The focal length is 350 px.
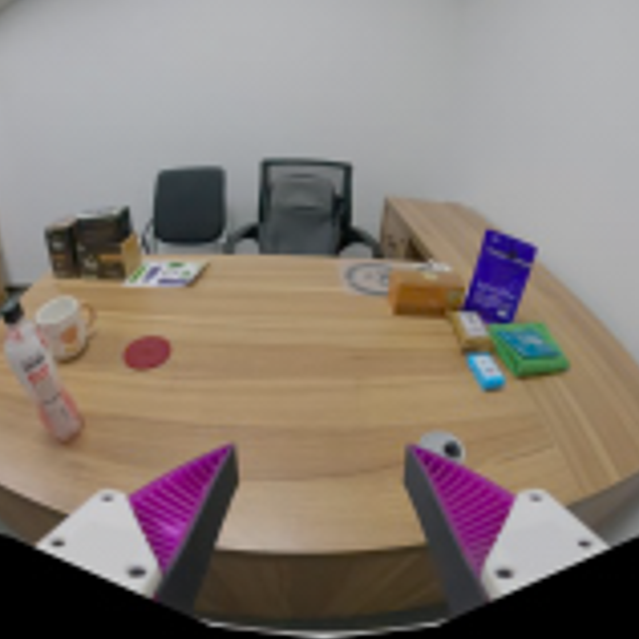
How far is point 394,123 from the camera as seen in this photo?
5.512ft

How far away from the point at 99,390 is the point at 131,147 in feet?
5.795

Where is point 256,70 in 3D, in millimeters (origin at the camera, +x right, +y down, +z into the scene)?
(-332, -1299, 1491)

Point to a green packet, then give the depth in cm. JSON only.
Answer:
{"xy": [531, 353], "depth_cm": 57.8}

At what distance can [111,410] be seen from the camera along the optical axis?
1.468ft

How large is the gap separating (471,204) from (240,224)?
128.1 cm

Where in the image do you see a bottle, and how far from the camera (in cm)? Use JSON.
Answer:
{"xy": [38, 370], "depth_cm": 31.9}

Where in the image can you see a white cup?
[58,313]

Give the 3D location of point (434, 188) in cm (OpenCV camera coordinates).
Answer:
(66.7, -76.3, 188.1)

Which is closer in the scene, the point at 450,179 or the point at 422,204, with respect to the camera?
the point at 422,204

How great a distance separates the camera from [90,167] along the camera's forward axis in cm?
166.6

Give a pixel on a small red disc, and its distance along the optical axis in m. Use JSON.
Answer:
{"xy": [151, 353], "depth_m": 0.561}

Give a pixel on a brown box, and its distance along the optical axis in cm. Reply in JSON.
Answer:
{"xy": [90, 244], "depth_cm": 71.3}

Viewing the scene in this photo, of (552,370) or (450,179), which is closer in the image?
(552,370)

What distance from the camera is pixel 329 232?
145.2cm

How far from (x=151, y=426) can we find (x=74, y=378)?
195mm

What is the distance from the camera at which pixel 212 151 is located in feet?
5.650

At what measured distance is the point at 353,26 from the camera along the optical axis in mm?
1363

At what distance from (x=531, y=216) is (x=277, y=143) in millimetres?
1316

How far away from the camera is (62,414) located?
36.6cm

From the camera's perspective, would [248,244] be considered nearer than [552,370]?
No

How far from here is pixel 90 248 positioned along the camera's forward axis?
2.361 ft

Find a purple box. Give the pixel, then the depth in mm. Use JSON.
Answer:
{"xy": [499, 272], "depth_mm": 676}
